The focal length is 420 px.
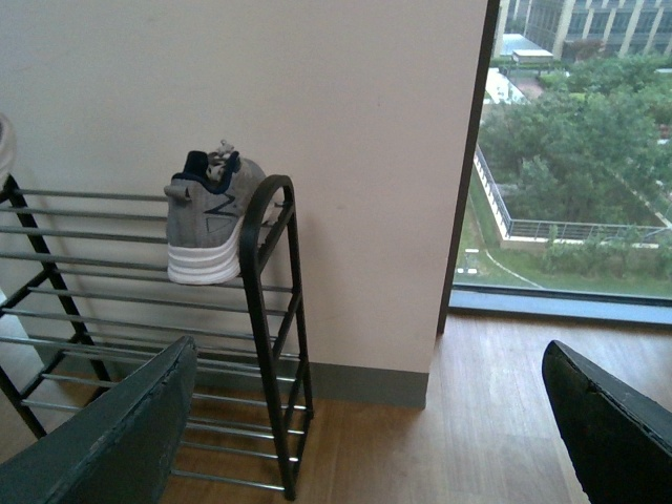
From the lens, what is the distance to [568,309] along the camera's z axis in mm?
1182

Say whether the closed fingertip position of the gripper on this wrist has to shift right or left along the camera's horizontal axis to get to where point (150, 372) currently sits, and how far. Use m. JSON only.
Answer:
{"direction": "left", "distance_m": 0.045}

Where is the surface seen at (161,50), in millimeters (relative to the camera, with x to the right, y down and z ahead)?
(-226, -266, 535)

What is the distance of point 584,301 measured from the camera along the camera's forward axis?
47.52 inches

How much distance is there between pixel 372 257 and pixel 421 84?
269 millimetres

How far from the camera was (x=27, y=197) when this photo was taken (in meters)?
0.674

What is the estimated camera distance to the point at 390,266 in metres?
0.679

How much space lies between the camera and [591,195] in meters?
1.007

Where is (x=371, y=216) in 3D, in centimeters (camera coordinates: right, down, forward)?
(5.2, -6.1, 63.2)

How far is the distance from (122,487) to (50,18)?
0.661m

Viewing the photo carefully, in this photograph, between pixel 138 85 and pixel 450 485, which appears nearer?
pixel 138 85

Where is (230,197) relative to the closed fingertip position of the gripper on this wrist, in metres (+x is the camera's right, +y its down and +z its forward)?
(-0.121, -0.086, 0.347)

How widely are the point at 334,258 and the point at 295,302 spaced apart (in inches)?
3.71

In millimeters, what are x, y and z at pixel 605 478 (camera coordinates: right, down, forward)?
(50, 41, 77)

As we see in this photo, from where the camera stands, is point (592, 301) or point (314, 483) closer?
point (314, 483)

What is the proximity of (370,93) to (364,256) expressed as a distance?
250mm

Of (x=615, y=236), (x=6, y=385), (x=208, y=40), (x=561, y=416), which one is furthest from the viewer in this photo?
(x=615, y=236)

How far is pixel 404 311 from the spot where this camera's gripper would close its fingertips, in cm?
63.7

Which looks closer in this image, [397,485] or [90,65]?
[90,65]

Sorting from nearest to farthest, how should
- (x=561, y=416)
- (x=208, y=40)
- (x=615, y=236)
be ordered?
(x=561, y=416)
(x=208, y=40)
(x=615, y=236)

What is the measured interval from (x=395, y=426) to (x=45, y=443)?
90.5cm

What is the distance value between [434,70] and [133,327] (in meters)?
0.690

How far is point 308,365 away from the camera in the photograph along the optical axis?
785mm

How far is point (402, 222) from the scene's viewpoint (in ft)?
2.079

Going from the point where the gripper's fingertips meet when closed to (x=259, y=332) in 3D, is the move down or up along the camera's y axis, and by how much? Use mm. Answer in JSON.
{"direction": "down", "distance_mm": 60}

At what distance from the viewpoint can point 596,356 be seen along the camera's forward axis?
1048 mm

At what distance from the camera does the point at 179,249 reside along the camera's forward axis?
448mm
